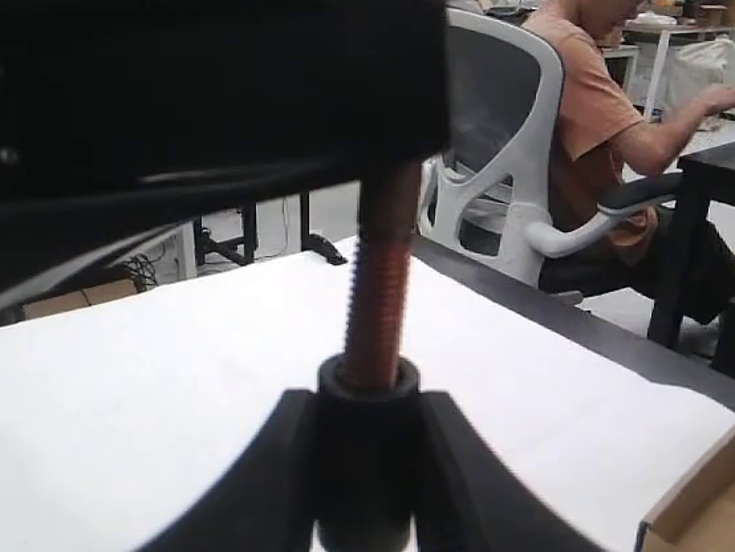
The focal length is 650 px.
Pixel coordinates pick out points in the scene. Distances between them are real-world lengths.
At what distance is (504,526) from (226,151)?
0.185ft

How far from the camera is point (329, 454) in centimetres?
10.9

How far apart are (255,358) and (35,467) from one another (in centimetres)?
19.2

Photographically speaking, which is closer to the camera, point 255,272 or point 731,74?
point 255,272

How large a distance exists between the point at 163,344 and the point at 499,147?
41.68 inches

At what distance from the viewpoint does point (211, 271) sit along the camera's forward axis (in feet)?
7.880

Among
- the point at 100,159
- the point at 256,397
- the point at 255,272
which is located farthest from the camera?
the point at 255,272

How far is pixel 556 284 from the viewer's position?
4.902ft

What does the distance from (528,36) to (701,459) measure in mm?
998

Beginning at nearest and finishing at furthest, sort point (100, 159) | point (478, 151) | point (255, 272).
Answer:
point (100, 159)
point (255, 272)
point (478, 151)

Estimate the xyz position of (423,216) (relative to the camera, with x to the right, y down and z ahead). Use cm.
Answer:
(14.9, -15.6, 172.2)

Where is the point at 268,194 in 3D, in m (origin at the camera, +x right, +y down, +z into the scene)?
(-0.013, -0.011, 0.086)

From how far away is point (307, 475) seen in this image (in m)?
0.100

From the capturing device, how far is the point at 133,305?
67.2 centimetres

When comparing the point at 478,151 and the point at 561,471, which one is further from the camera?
the point at 478,151

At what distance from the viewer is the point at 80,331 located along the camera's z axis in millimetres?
625

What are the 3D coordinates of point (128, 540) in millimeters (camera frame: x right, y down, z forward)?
(-144, 159, 402)

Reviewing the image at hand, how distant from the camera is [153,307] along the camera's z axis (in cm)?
67.3

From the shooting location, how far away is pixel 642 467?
47.4cm

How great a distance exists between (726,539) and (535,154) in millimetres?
1061

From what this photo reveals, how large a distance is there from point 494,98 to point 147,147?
4.636ft

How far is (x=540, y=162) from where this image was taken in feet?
4.556
